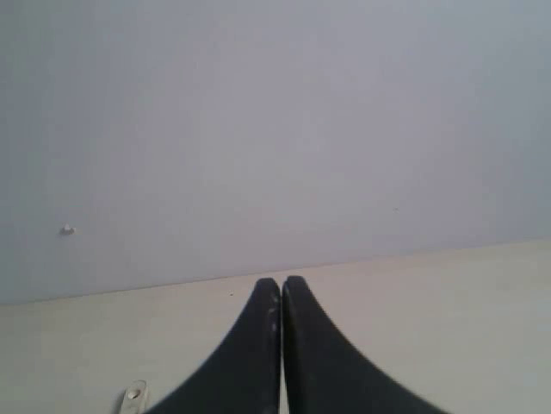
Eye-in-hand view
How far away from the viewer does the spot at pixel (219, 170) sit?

0.657m

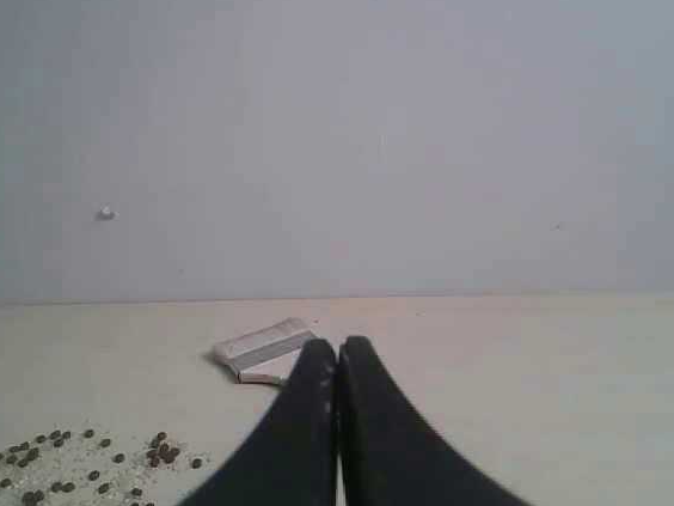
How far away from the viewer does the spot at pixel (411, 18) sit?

0.598m

